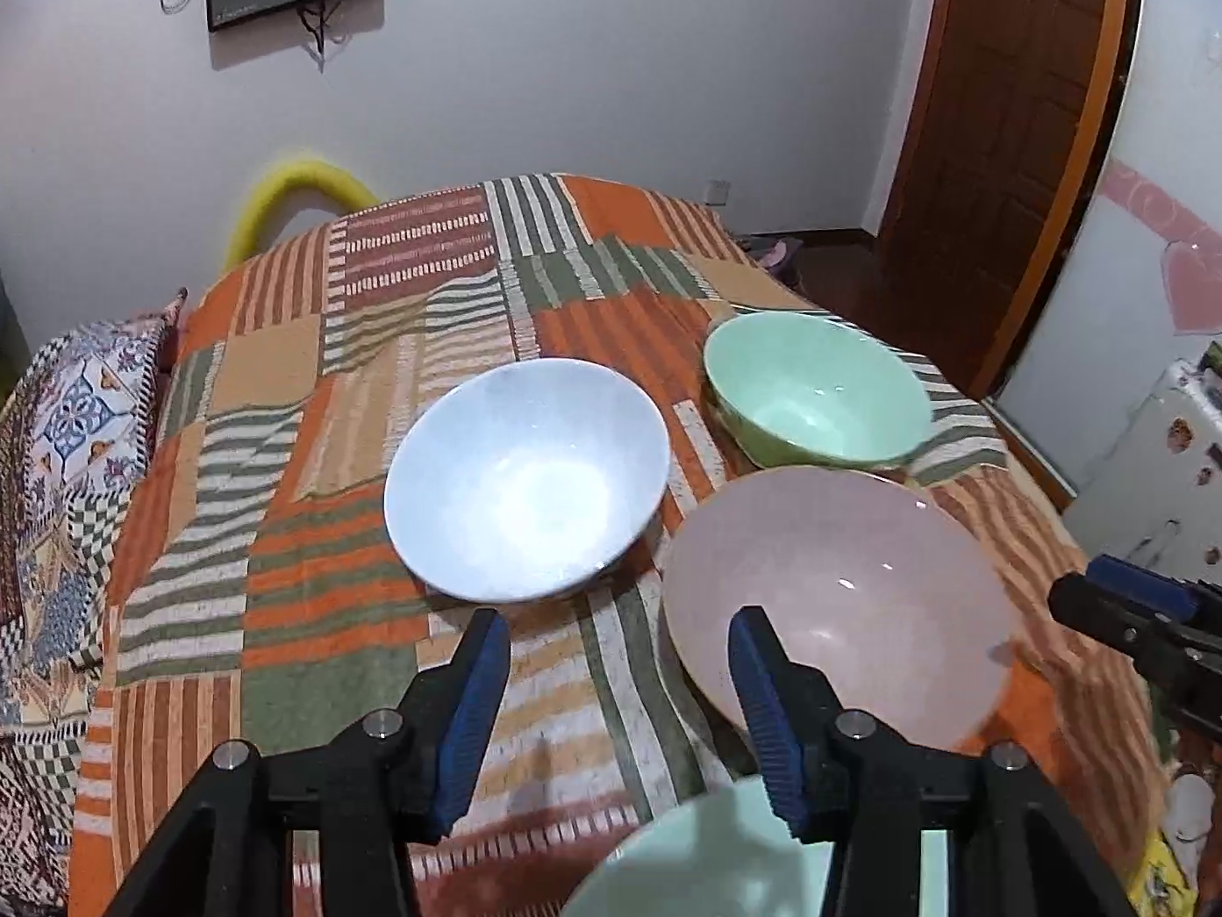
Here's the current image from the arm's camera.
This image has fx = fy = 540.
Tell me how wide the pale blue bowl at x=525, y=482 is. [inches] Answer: Looks like 5.6 in.
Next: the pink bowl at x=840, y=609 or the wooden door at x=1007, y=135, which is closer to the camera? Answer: It's the pink bowl.
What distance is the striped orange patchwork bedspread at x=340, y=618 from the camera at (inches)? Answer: About 9.8 in from the camera.
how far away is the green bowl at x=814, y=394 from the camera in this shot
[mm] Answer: Approximately 349 mm.
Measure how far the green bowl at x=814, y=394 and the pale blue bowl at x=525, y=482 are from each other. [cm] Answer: I get 20.1 cm.
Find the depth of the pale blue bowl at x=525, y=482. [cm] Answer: About 30.1 cm from the camera.
